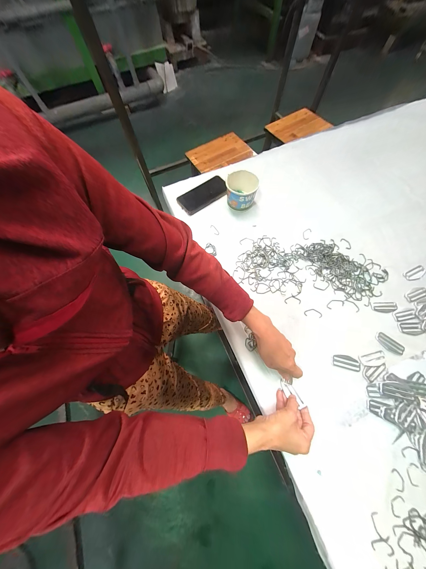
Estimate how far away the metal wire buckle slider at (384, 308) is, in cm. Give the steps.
Endpoints: (371, 307), (397, 307)
Real span ≈ 6.3 cm
Span in the image = 397 − 371 = 26 px
Focal length ≈ 180 px
Distance = focal length × real span ÷ span in the image = 180 × 6.3 ÷ 26 = 43.6 cm
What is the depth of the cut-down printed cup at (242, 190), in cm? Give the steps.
Endpoints: (242, 170), (242, 211)
Real span ≈ 12.0 cm
Span in the image = 211 − 170 = 41 px
Distance = focal length × real span ÷ span in the image = 180 × 12.0 ÷ 41 = 52.7 cm
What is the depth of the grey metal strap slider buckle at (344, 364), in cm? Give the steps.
Endpoints: (332, 359), (360, 366)
Real span ≈ 6.4 cm
Span in the image = √((360 − 332)² + (366 − 359)²) = 29 px
Distance = focal length × real span ÷ span in the image = 180 × 6.4 ÷ 29 = 39.7 cm
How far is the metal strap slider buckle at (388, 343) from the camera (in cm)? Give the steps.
Endpoints: (376, 335), (403, 353)
Real span ≈ 7.2 cm
Span in the image = √((403 − 376)² + (353 − 335)²) = 32 px
Distance = focal length × real span ÷ span in the image = 180 × 7.2 ÷ 32 = 40.5 cm
